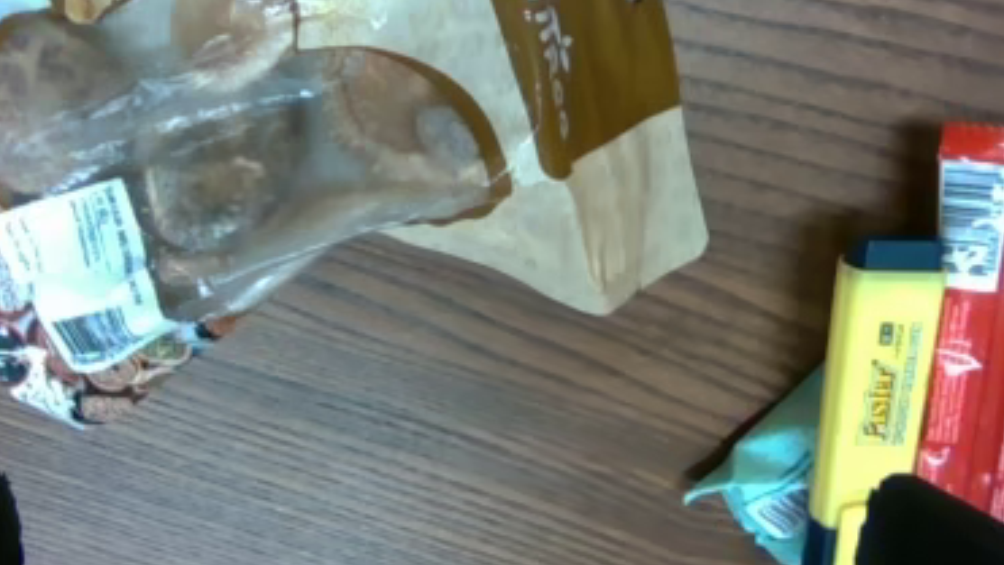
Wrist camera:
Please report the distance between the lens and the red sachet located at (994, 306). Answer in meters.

0.221 meters.

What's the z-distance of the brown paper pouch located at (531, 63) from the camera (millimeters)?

203 millimeters.

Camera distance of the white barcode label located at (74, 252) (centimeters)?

22.2 centimeters.

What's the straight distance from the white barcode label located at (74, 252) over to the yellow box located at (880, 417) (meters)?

0.212 meters.

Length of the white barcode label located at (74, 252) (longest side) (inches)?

1.9 inches.

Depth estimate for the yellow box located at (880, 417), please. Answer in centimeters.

22.7 centimeters.

